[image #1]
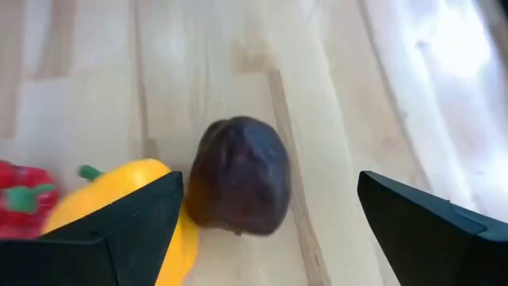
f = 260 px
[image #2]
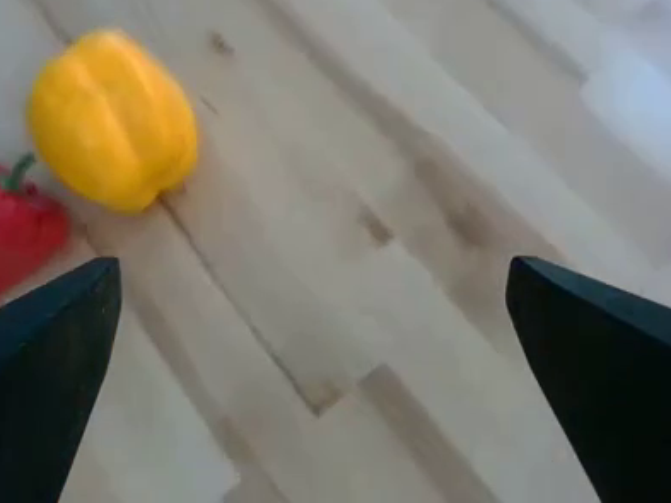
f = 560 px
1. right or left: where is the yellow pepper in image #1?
left
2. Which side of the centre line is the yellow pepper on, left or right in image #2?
left
